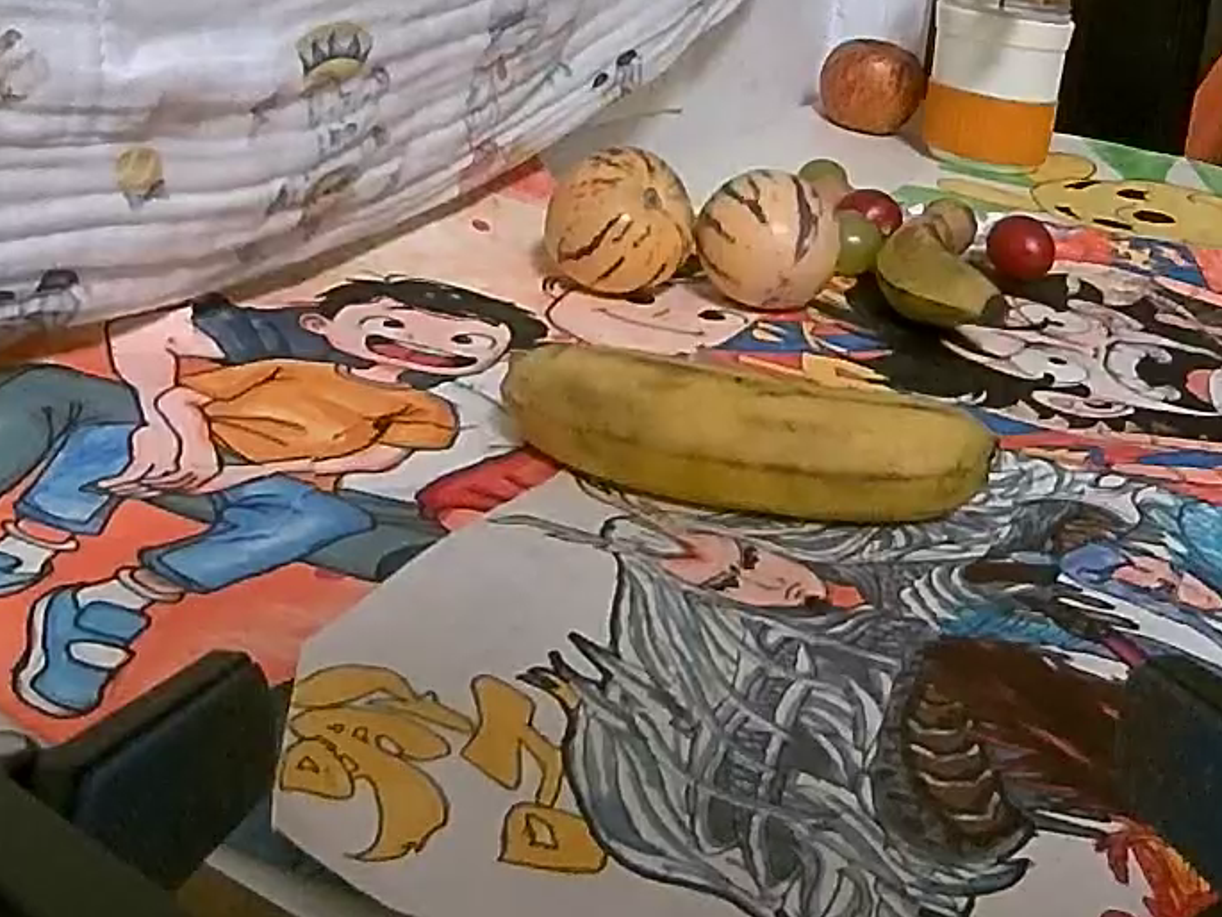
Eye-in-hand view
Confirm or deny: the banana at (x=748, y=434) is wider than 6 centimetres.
Nope.
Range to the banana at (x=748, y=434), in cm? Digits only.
32.2
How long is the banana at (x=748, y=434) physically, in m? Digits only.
0.124
